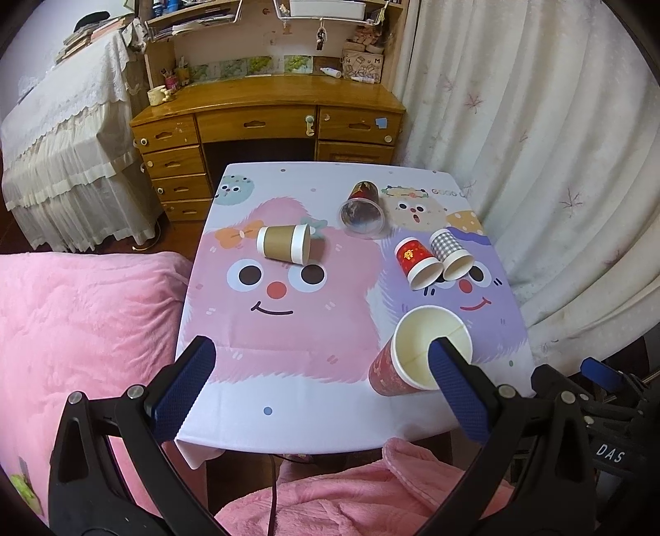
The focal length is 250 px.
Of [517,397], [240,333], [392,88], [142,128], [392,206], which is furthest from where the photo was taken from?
[392,88]

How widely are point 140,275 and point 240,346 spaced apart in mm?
442

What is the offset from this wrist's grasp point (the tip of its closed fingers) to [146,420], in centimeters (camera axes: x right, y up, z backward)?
(-5.7, -1.7, 7.6)

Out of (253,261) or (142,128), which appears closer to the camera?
(253,261)

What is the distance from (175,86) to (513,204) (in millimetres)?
1710

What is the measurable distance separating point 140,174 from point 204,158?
491 mm

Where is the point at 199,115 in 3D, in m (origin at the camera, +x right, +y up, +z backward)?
(-0.549, 0.640, -0.885)

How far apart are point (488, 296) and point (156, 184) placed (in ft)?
5.071

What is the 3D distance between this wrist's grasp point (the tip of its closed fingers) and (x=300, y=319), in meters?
0.312

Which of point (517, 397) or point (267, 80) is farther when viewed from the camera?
point (267, 80)

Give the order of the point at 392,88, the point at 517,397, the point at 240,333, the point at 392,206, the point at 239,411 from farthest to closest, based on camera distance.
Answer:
1. the point at 392,88
2. the point at 392,206
3. the point at 240,333
4. the point at 239,411
5. the point at 517,397

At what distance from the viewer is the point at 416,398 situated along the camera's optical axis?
0.356m

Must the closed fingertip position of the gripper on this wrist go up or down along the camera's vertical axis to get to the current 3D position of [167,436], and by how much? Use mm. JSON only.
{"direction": "down", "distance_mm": 27}

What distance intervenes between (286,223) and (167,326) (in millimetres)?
413

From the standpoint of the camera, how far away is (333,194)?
0.636m

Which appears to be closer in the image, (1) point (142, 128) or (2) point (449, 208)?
(2) point (449, 208)

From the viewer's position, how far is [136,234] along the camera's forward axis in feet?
4.083

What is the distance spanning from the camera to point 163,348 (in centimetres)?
52.5

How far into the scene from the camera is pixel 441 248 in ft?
1.586

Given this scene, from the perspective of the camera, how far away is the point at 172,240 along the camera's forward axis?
136.3 cm

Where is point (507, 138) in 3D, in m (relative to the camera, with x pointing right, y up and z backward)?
(0.461, 0.308, -0.458)

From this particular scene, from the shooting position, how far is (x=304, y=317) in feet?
1.427

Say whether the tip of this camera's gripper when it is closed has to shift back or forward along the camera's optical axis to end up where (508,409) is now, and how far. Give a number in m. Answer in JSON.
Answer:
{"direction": "back", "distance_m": 0.075}

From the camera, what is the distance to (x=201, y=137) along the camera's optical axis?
978 mm

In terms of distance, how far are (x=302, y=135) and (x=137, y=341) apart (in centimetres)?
99.9

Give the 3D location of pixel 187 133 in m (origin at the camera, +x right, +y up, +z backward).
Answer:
(-0.628, 0.590, -0.942)

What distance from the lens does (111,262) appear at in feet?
2.017
